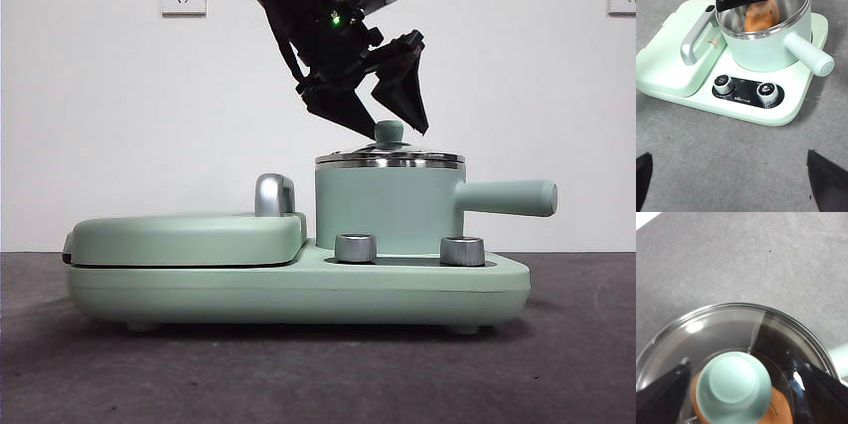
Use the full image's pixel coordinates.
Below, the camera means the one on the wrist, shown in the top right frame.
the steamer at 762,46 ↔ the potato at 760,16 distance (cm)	5.7
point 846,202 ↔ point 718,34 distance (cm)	45.9
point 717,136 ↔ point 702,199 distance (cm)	11.2
